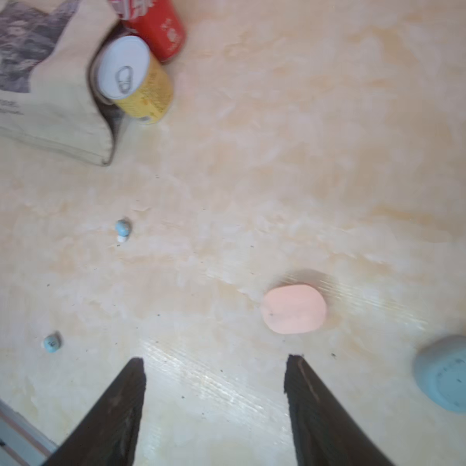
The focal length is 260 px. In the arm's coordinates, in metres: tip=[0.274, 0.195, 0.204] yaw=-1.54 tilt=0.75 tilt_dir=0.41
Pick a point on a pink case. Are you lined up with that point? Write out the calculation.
Pink case: at (293, 309)
Spot straight below the gripper: (273, 318)
Error right in the picture ≈ 0.020 m
Error up in the picture ≈ 0.008 m
Picture right, in the arm's axes = (cos(yaw), sin(yaw)) = (cos(-1.54), sin(-1.54)) = (0.031, -1.000)
Picture up, in the arm's axes = (-sin(yaw), cos(yaw)) = (1.000, 0.031)
Move = error right · picture right + error up · picture up = 0.020 · (0.031, -1.000) + 0.008 · (1.000, 0.031) = (0.009, -0.020) m
Goal = tip + move = (0.274, 0.195) + (0.009, -0.020) = (0.283, 0.175) m
Length of the move = √(0.009² + (-0.020)²) = 0.022 m
Lined up (within 0.02 m)? 0.022 ≥ 0.02, so no
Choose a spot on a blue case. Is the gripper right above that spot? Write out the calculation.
Blue case: at (464, 373)
Spot straight below the gripper: (273, 318)
Error right in the picture ≈ 0.145 m
Error up in the picture ≈ -0.031 m
Picture right, in the arm's axes = (cos(yaw), sin(yaw)) = (cos(-1.54), sin(-1.54)) = (0.031, -1.000)
Picture up, in the arm's axes = (-sin(yaw), cos(yaw)) = (1.000, 0.031)
Move = error right · picture right + error up · picture up = 0.145 · (0.031, -1.000) + (-0.031) · (1.000, 0.031) = (-0.027, -0.146) m
Goal = tip + move = (0.274, 0.195) + (-0.027, -0.146) = (0.247, 0.049) m
Length of the move = √((-0.027)² + (-0.146)²) = 0.148 m
Lined up (within 0.02 m)? 0.148 ≥ 0.02, so no
